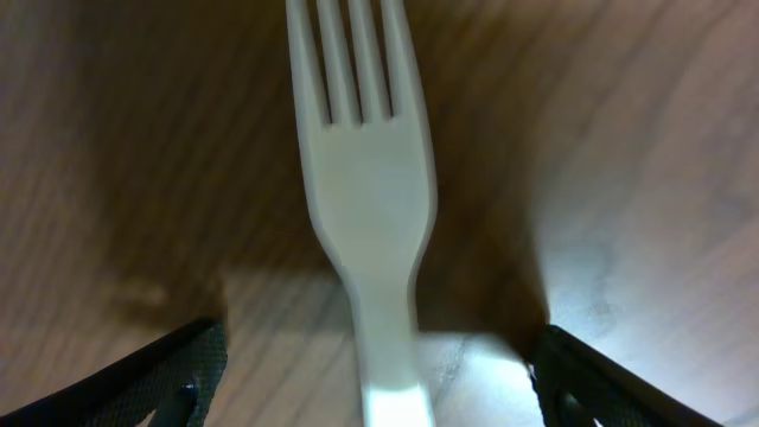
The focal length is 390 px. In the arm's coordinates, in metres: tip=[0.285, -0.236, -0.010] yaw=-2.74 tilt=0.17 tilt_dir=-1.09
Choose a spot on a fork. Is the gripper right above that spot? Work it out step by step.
Fork: pixel (364, 150)
Going straight down, the gripper lands at: (375, 350)
Error right in the image ~ -0.003 m
Error up in the image ~ 0.050 m
Image right, in the arm's axes = (cos(yaw), sin(yaw)) = (cos(-2.74), sin(-2.74)) = (-0.920, -0.391)
Image up, in the arm's axes = (-sin(yaw), cos(yaw)) = (0.391, -0.920)
Move = error right * image right + error up * image up = -0.003 * (-0.920, -0.391) + 0.050 * (0.391, -0.920) = (0.022, -0.045) m
Goal = tip + move = (0.285, -0.236) + (0.022, -0.045) = (0.307, -0.281) m
Length of the move = sqrt(0.022**2 + (-0.045)**2) = 0.050 m
Lined up (within 0.02 m)? 0.050 >= 0.02, so no
